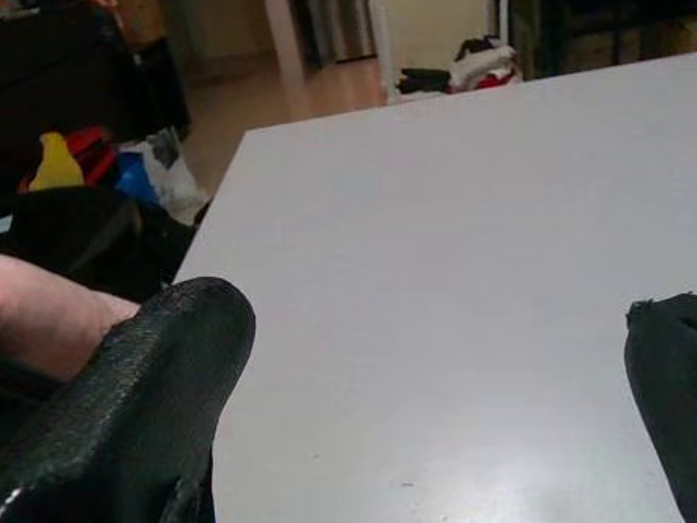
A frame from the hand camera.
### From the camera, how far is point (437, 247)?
445 mm.

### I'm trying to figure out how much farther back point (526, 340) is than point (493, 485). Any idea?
79 mm.

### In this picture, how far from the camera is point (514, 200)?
486 mm.

